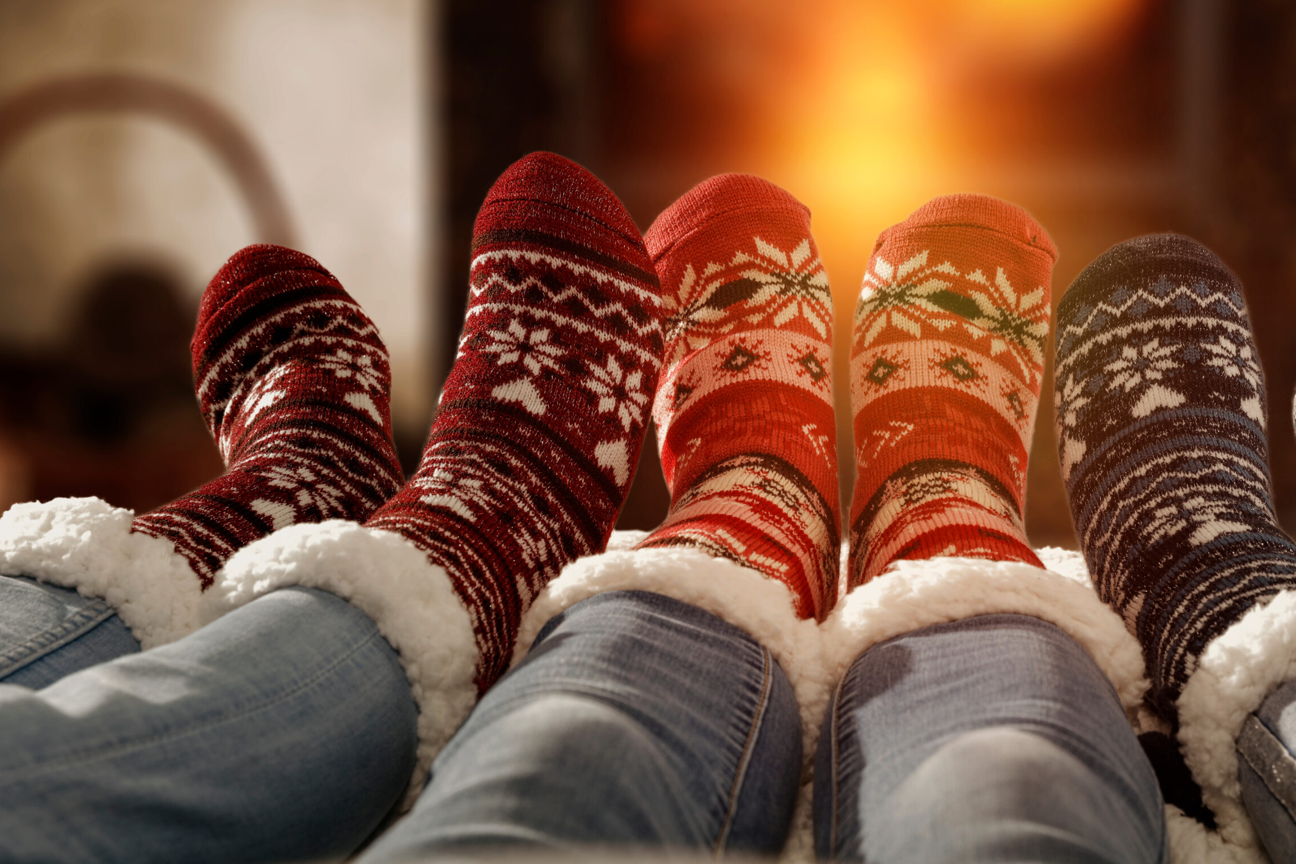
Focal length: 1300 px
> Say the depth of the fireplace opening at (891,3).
Somewhere near 136.9 cm.
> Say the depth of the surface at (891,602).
Somewhere near 44.5 cm.
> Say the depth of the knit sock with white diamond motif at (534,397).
Somewhere near 57.7 cm.
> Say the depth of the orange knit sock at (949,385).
Somewhere near 66.5 cm.
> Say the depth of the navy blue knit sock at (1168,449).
Somewhere near 60.5 cm.
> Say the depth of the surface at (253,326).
Somewhere near 67.6 cm.
